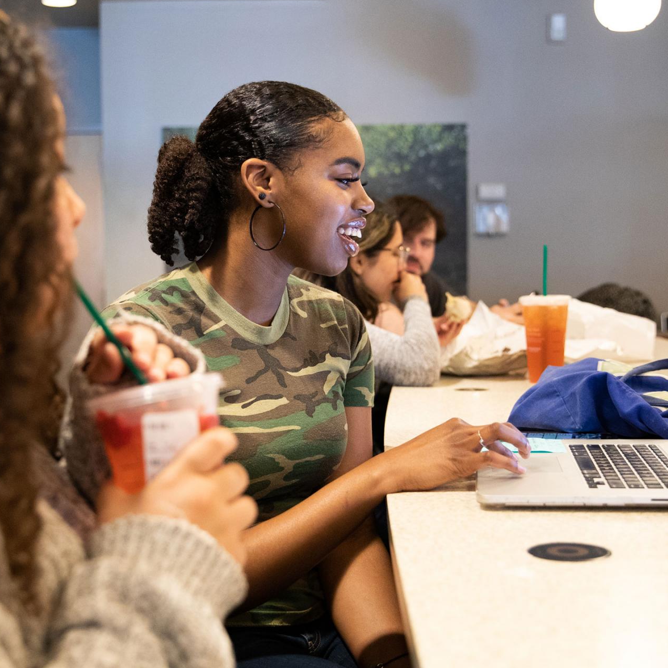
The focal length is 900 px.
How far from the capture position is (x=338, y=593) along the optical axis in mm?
1339

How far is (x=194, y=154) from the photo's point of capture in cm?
158

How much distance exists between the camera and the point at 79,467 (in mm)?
837

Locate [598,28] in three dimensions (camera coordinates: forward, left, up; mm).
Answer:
(4930, -1446, 1665)

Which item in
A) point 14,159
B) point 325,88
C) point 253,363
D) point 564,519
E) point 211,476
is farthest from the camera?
point 325,88

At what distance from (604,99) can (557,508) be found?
436 centimetres

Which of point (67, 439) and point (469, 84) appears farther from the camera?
point (469, 84)

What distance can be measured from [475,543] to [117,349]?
0.43 metres

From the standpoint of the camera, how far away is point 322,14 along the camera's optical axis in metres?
4.89

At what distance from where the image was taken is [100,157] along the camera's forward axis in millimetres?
5680

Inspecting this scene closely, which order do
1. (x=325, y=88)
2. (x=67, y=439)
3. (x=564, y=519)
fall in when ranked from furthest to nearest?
(x=325, y=88) > (x=564, y=519) > (x=67, y=439)

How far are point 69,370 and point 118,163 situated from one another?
4.26 meters

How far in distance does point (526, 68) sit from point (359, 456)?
3904 millimetres

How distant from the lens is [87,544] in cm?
66

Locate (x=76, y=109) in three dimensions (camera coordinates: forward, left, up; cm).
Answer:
(75, 21, 18)

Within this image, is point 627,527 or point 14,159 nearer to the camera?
point 14,159

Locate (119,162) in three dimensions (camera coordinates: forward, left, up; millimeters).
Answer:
(4945, 1167, 932)

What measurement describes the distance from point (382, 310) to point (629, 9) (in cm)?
106

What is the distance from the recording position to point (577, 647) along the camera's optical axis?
68 cm

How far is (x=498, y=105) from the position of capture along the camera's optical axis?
16.3ft

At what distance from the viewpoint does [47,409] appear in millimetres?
854

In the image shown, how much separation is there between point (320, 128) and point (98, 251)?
4.12 meters
